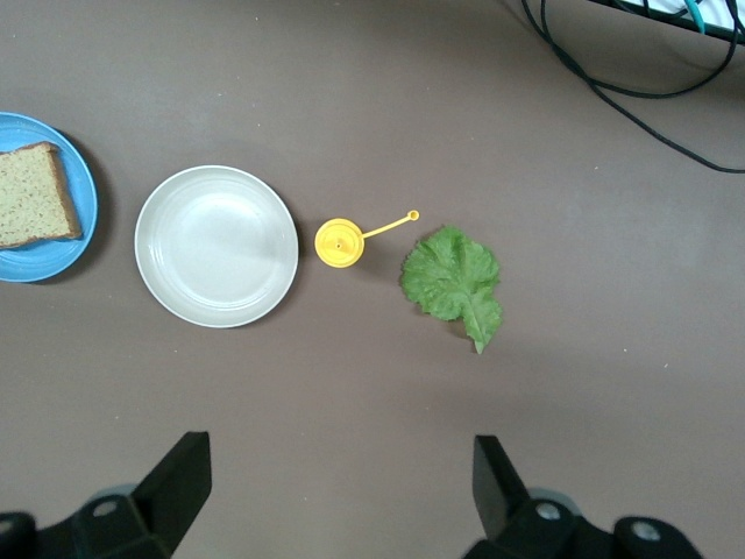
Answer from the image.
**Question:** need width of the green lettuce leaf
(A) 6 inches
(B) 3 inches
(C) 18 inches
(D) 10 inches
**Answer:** A

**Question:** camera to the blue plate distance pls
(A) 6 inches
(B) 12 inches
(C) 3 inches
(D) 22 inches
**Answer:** D

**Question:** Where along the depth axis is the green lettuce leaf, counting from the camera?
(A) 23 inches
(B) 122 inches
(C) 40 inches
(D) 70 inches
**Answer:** A

